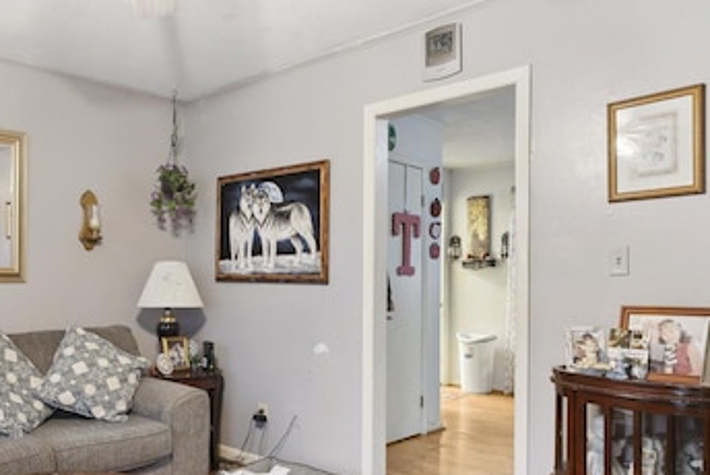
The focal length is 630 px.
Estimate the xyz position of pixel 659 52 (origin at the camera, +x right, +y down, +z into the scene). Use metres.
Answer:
(1.12, -0.67, 2.51)

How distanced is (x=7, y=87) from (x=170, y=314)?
1635 millimetres

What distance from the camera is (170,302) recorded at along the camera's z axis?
375 cm

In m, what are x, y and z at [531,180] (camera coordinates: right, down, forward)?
(0.74, -0.23, 2.78)

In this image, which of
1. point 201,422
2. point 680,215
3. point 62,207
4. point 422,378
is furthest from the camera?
point 422,378

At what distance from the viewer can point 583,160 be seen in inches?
105

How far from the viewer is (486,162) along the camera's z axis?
6.87 metres

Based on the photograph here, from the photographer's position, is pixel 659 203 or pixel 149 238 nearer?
pixel 659 203

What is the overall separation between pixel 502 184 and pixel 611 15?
14.5 ft

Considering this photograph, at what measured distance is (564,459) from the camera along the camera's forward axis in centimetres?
226

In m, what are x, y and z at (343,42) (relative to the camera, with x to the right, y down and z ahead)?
(-0.07, -1.01, 3.43)

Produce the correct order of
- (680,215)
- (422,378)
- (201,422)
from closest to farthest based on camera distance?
(680,215), (201,422), (422,378)

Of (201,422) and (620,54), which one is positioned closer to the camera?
(620,54)

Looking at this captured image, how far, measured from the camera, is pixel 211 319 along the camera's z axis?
4.14m

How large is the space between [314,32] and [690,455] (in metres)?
2.48

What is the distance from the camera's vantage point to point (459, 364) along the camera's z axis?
6.96 metres

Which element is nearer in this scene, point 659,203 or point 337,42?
point 659,203

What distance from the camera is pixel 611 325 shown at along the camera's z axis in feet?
8.22

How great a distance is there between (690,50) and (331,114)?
174 centimetres

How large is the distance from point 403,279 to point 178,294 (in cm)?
168

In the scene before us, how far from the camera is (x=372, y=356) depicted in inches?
130

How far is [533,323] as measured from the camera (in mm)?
2717

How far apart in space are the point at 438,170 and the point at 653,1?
267 centimetres
